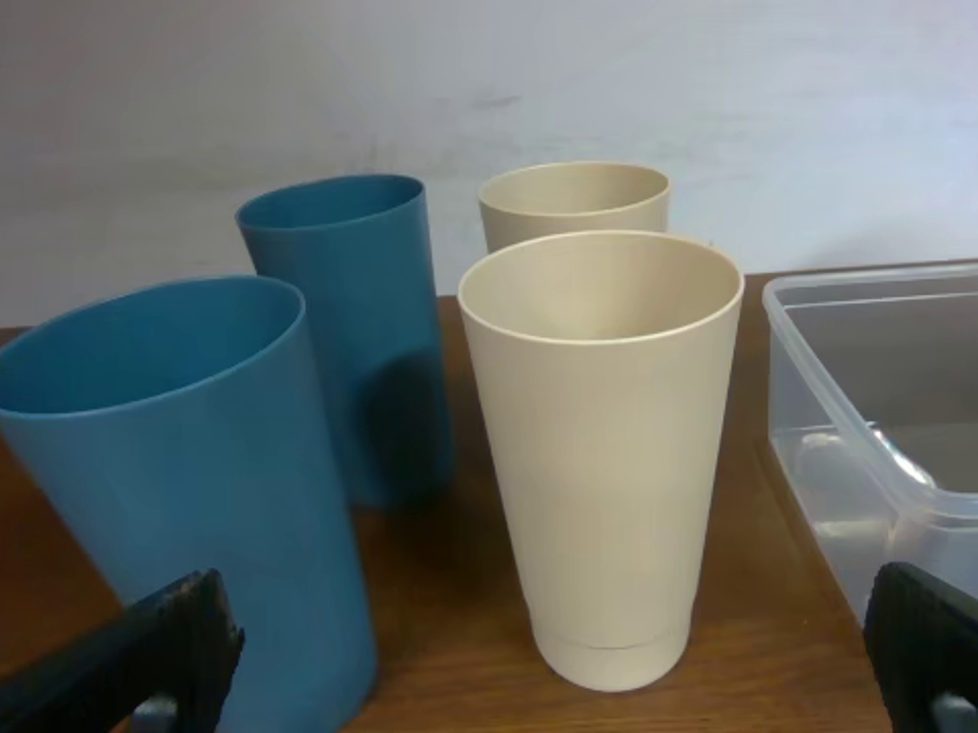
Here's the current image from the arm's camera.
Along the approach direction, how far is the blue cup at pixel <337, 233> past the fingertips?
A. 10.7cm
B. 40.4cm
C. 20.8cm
C
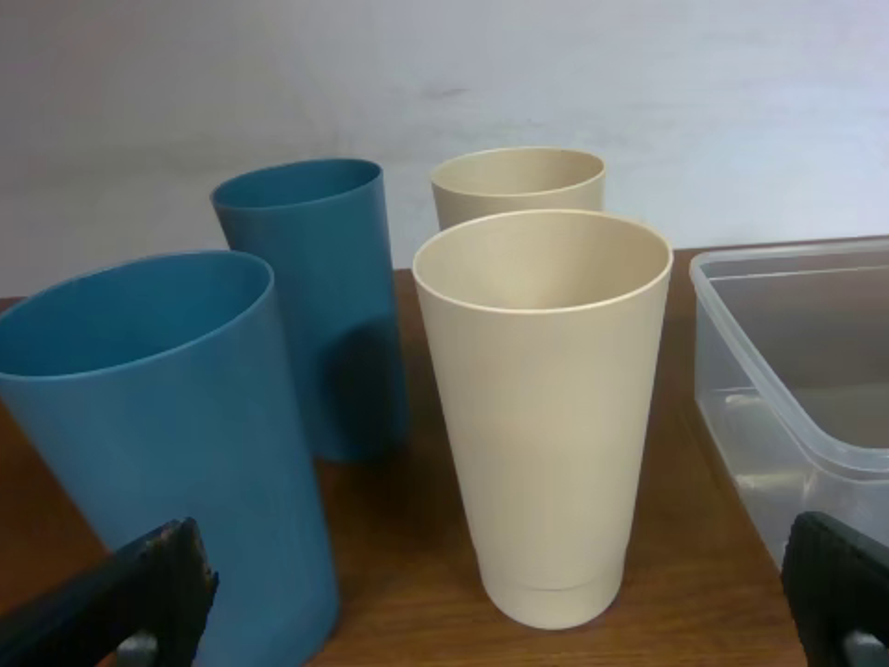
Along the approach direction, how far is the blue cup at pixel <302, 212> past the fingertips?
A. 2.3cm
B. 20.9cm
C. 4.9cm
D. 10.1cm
B
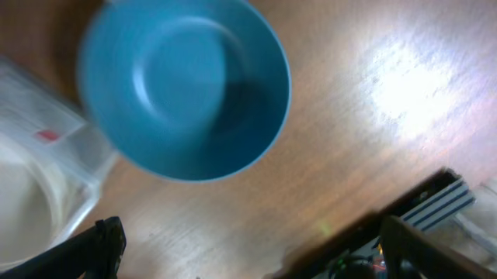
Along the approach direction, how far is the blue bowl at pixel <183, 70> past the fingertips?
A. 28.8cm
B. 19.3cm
B
